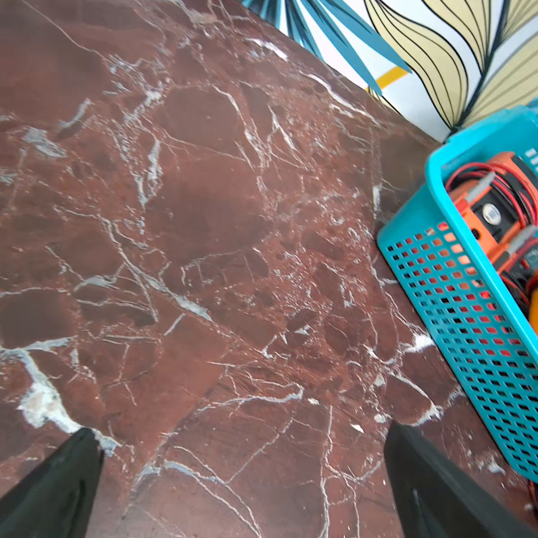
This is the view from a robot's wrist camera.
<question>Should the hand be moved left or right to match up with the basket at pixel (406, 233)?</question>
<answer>Right.</answer>
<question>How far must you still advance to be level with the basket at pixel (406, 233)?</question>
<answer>Around 21.7 centimeters.</answer>
